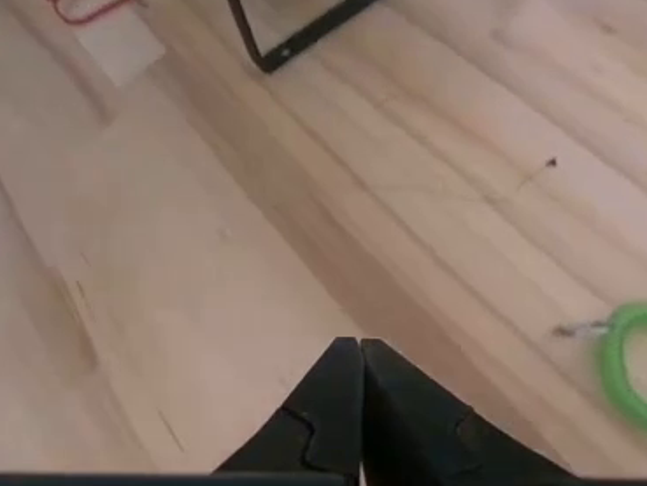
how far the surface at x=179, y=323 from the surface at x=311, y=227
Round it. 0.08 m
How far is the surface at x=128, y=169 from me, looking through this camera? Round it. 0.33 m
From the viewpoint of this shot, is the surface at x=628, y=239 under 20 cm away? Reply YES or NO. NO
